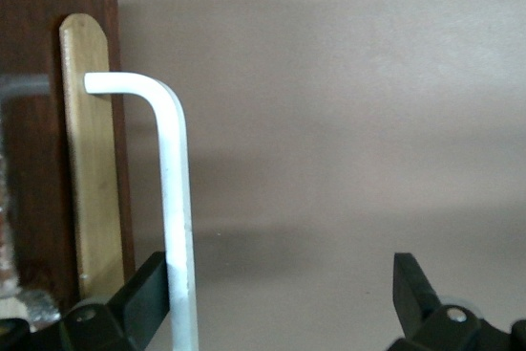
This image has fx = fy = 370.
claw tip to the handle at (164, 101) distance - 91 mm
